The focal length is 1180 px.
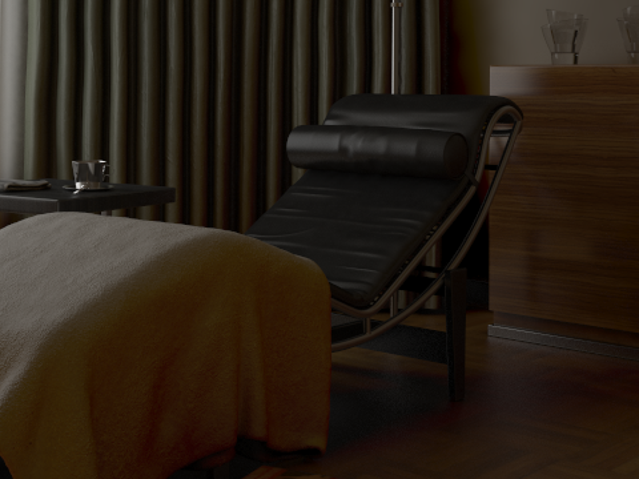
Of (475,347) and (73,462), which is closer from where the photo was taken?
(73,462)

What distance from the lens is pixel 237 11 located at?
4.31 metres

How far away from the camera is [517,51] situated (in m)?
4.33

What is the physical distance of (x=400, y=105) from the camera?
3.47 meters

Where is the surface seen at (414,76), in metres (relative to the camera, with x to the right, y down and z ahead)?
(0.35, -0.59, 4.29)

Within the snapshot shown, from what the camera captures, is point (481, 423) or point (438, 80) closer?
point (481, 423)

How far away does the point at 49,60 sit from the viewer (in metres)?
4.20

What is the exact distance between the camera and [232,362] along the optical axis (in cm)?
248

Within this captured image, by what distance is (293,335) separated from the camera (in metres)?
2.66

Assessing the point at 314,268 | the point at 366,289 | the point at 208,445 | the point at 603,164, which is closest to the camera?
the point at 208,445

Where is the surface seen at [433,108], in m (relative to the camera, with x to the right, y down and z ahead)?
(0.33, -0.38, 3.39)

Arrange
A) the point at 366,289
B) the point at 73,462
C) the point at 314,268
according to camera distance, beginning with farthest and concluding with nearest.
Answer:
the point at 366,289 > the point at 314,268 > the point at 73,462

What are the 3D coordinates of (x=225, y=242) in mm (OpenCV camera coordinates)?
(-197, 6, 2496)

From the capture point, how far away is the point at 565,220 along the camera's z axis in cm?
380

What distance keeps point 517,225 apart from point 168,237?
172 cm

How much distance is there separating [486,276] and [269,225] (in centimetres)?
140

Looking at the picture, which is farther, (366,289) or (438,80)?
(438,80)

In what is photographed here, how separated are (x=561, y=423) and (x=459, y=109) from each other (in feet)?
2.90

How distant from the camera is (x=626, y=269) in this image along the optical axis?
12.1 ft

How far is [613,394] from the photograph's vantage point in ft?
10.9

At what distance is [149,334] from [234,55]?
2.18 meters

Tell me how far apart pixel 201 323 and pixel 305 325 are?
0.32 meters

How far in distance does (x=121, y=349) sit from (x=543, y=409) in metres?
1.31
